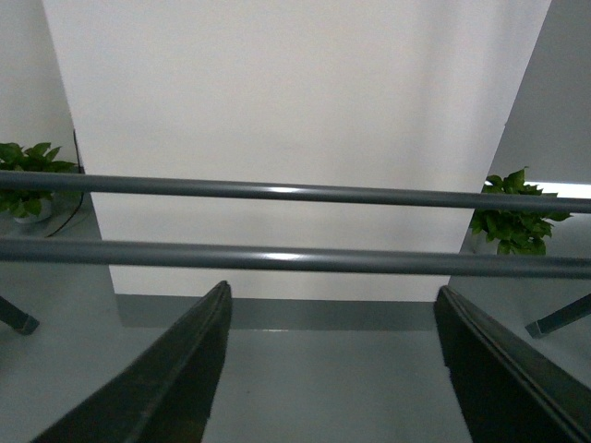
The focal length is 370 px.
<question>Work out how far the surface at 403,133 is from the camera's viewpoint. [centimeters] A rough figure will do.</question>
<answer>71 cm</answer>
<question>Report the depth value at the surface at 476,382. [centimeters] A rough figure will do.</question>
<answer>8 cm</answer>
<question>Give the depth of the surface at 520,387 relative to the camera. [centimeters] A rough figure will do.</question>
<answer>7 cm</answer>
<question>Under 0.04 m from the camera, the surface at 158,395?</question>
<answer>nope</answer>
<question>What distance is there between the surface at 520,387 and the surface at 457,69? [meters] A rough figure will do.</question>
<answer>0.70 m</answer>
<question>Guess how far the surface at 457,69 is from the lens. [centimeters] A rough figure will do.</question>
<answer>65 cm</answer>
